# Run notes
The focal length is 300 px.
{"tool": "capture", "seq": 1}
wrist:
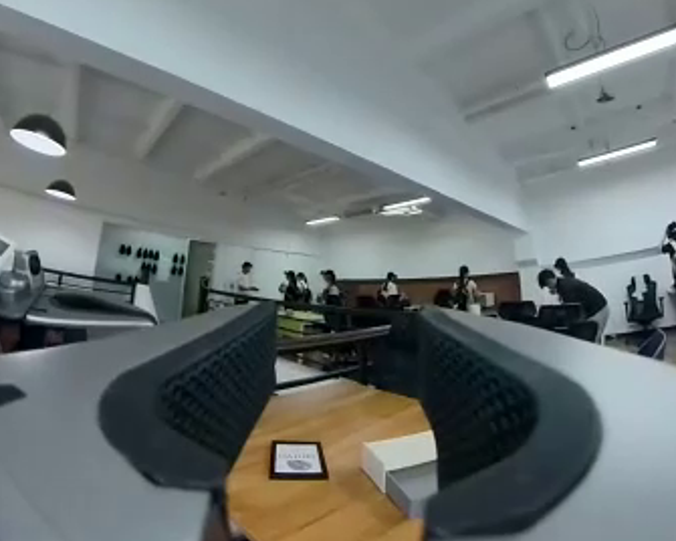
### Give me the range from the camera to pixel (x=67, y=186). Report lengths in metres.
3.90 m

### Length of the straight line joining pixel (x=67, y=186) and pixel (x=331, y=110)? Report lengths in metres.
4.81 m

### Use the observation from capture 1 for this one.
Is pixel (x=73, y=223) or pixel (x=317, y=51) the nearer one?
pixel (x=317, y=51)

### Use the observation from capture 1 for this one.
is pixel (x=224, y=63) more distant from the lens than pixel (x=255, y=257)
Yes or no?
no

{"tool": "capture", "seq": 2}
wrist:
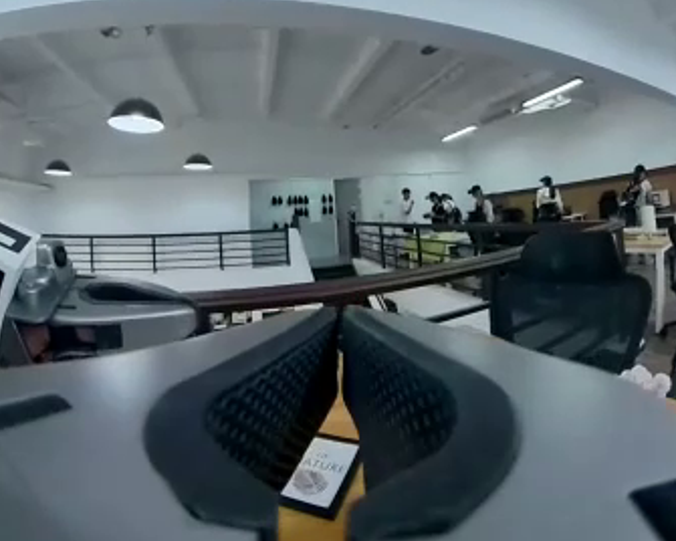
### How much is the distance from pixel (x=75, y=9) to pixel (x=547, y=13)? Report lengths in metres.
2.65 m

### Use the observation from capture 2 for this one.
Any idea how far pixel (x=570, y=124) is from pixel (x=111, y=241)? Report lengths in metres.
8.93 m

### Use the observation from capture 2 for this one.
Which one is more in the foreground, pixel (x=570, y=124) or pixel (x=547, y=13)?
pixel (x=547, y=13)

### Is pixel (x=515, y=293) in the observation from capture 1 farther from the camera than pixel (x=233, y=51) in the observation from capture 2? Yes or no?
yes

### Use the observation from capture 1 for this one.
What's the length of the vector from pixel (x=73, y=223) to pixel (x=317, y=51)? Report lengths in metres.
5.84 m

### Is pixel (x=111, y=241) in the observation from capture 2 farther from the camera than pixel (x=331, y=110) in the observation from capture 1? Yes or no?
yes

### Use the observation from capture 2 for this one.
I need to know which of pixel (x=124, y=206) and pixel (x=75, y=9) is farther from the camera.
pixel (x=124, y=206)

